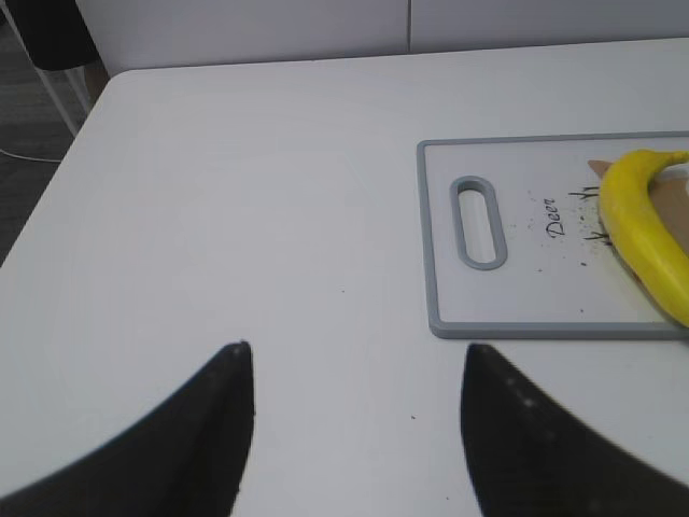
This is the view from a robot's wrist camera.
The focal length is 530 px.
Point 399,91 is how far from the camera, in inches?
24.3 in
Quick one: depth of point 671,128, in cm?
53.2 cm
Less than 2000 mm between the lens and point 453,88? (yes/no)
yes
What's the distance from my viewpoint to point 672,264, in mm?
376 mm
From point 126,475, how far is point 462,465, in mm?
301 mm
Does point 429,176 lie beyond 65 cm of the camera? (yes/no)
no
